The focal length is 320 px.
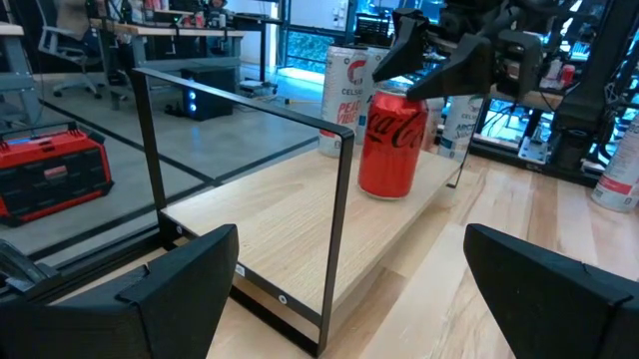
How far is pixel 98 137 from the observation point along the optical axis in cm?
178.7

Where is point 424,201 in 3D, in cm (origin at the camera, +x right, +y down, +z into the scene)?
(12.9, 2.4, 40.7)

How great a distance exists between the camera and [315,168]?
1.512 feet

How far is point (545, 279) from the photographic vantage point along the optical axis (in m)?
0.073

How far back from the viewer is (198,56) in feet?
9.729

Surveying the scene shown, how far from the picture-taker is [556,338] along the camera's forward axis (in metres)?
0.071

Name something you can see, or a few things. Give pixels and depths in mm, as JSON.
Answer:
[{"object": "red Coca-Cola can", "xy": [391, 141], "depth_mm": 358}, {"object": "shelf", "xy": [301, 210], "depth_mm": 360}]

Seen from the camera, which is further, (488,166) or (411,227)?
(488,166)

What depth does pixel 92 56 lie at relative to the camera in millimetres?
2871

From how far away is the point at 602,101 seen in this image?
56.7 centimetres

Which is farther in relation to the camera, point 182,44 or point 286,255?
point 182,44

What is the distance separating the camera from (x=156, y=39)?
101.88 inches

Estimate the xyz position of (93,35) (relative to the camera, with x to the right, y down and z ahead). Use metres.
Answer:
(-2.003, -1.295, 2.800)

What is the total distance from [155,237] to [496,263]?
1.081 feet

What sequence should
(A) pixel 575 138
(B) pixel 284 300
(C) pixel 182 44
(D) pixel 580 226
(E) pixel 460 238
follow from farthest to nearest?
1. (C) pixel 182 44
2. (A) pixel 575 138
3. (D) pixel 580 226
4. (E) pixel 460 238
5. (B) pixel 284 300

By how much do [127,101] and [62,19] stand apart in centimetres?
83.0

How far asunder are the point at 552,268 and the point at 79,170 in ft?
6.992
